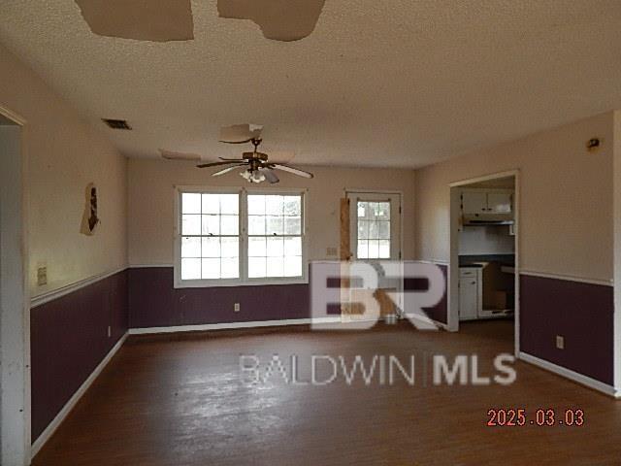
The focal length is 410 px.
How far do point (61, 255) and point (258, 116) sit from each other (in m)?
1.91

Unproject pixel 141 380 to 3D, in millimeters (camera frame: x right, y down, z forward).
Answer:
(-1606, 1394, 3918)

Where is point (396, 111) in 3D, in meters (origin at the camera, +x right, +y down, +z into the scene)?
(0.72, -1.02, 3.47)

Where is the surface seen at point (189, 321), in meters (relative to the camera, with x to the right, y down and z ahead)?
(-1.71, 1.26, 5.84)

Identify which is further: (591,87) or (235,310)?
(235,310)

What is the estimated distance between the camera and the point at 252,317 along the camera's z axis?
606cm

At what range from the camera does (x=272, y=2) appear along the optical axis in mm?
1845

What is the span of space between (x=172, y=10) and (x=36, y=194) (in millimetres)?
1544

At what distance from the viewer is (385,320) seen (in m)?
6.52

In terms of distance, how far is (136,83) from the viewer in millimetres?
2822

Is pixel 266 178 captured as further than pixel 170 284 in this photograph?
No

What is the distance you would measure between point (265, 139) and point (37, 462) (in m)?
3.31

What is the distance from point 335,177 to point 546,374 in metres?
3.80

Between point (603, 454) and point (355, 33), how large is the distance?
2913mm

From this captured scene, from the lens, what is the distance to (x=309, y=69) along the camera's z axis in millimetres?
2580

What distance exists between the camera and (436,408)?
3266 mm

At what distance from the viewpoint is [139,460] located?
2.51 metres

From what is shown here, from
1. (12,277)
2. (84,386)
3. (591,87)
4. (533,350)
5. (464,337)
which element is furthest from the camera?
(464,337)

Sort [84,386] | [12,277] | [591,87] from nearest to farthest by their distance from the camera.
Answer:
[12,277]
[591,87]
[84,386]

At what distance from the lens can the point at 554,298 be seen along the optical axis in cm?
406

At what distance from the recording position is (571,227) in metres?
3.86

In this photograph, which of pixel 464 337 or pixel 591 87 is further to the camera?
pixel 464 337

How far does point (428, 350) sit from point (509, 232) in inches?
127
